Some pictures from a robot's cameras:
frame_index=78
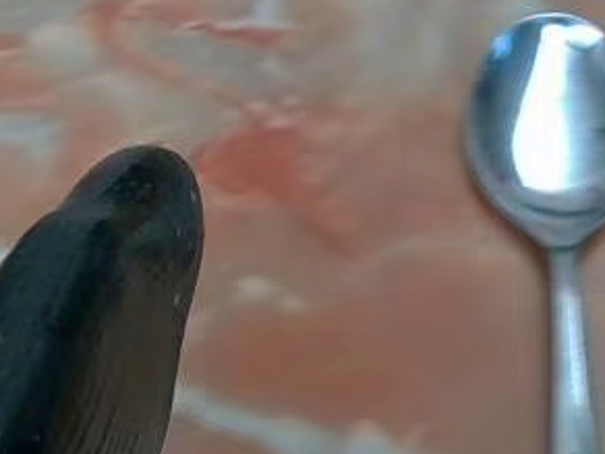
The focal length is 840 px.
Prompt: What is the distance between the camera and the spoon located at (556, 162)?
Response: That's 17.6cm.

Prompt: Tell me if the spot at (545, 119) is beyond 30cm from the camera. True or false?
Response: False

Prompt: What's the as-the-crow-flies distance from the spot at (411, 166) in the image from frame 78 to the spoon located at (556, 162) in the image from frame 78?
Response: My estimate is 3.7cm.

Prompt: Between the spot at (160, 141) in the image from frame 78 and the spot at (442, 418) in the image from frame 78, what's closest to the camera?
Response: That's the spot at (442, 418) in the image from frame 78.

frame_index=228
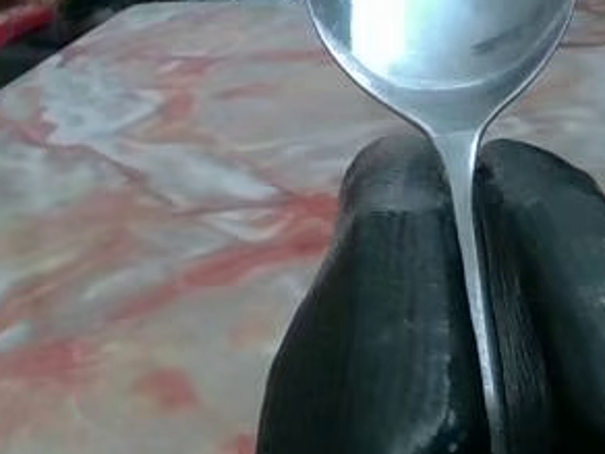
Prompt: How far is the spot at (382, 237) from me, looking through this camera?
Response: The spot at (382, 237) sits about 7.3cm away.

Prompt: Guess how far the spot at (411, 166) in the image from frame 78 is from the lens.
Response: 20.0cm from the camera.

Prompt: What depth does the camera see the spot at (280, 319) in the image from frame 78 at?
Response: Roughly 18.1cm.

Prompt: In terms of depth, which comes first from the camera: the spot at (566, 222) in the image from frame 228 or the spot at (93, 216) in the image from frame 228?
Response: Should be the spot at (566, 222) in the image from frame 228.

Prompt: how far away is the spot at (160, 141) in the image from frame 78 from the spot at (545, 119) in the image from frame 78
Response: approx 9.8cm

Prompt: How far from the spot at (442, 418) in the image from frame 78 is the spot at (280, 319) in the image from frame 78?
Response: Looks like 4.0cm.

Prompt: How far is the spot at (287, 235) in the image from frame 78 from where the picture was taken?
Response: 19.4cm, roughly.

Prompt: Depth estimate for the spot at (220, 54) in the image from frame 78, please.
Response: Somewhere near 23.4cm.

